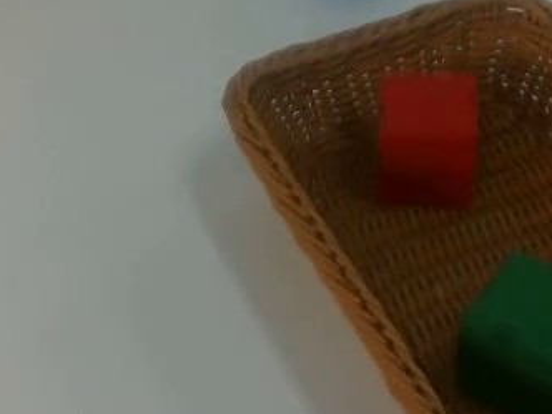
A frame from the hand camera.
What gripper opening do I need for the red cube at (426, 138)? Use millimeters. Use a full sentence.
To grasp the red cube at (426, 138), the gripper must open about 51 millimeters.
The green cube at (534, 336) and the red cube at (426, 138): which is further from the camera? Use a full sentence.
Between the green cube at (534, 336) and the red cube at (426, 138), the greater distance from the camera belongs to the red cube.
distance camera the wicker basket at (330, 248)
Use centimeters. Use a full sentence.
Along the camera's viewing axis, the wicker basket at (330, 248) is 45.9 centimeters out.
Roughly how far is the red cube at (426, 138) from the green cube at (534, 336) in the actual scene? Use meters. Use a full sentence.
The actual distance between the red cube at (426, 138) and the green cube at (534, 336) is close to 0.136 meters.
